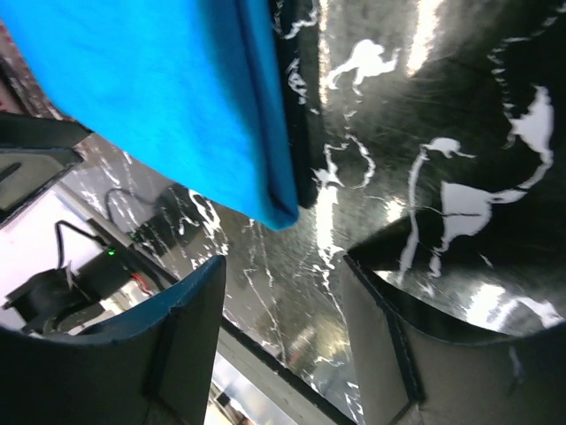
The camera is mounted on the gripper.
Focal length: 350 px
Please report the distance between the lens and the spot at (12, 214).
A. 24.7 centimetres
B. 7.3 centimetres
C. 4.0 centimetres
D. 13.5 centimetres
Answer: A
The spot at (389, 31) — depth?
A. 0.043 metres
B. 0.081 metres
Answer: B
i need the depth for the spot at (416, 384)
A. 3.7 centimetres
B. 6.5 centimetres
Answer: B
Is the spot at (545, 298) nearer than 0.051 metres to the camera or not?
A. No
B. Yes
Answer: A
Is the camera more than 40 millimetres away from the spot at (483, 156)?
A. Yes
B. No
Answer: A
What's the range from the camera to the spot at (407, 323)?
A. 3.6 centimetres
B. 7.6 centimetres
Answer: B
